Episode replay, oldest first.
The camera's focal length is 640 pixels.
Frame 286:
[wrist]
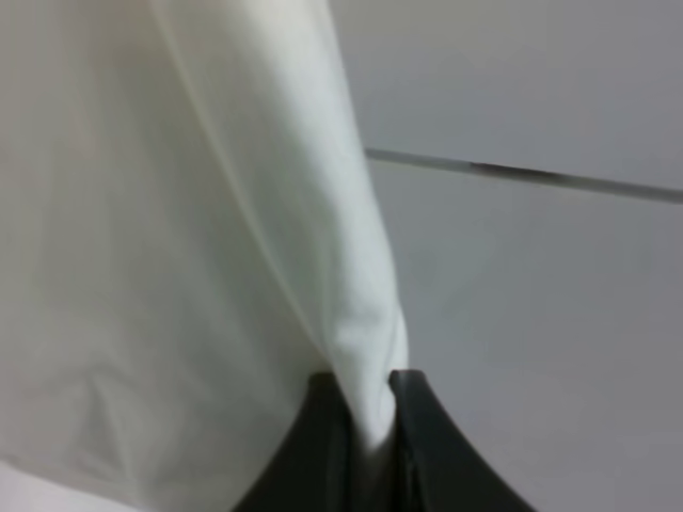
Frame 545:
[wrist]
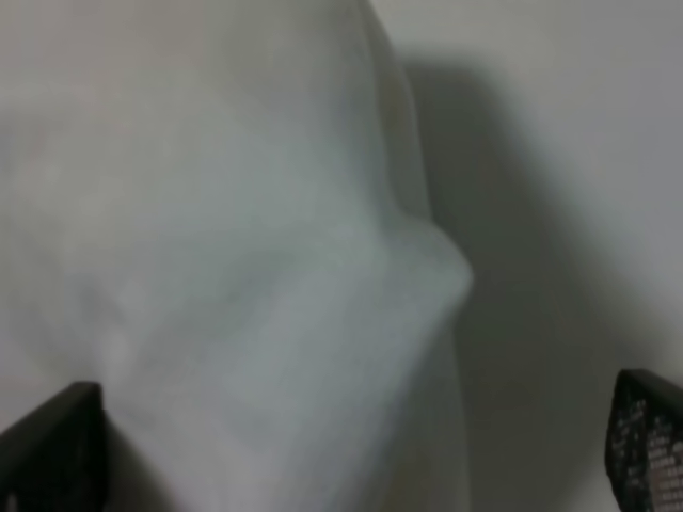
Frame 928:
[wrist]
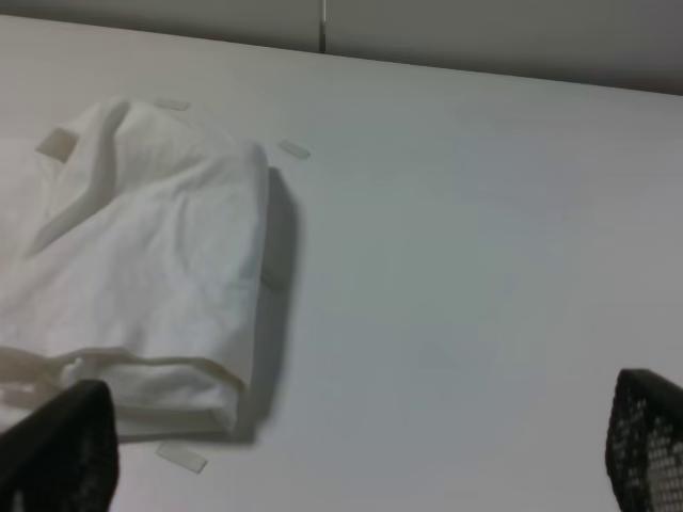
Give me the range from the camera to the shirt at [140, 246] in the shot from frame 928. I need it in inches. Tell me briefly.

The depth is 15.4 inches.

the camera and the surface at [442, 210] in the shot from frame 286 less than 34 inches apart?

Yes

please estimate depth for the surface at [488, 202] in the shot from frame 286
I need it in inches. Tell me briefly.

Close to 14.9 inches.

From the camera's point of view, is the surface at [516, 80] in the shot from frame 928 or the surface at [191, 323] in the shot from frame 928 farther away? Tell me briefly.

That would be the surface at [516, 80] in the shot from frame 928.

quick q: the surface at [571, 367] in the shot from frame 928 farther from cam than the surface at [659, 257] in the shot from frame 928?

No

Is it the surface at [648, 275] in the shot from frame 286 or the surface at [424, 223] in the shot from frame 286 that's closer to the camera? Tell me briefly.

The surface at [648, 275] in the shot from frame 286 is nearer the lens.

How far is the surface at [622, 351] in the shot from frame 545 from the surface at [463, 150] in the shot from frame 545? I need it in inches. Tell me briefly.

Roughly 2.1 inches in a straight line.

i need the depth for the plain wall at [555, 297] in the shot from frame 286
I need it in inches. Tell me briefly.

Its depth is about 13.9 inches.

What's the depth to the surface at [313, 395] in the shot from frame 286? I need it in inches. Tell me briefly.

4.2 inches from the camera.

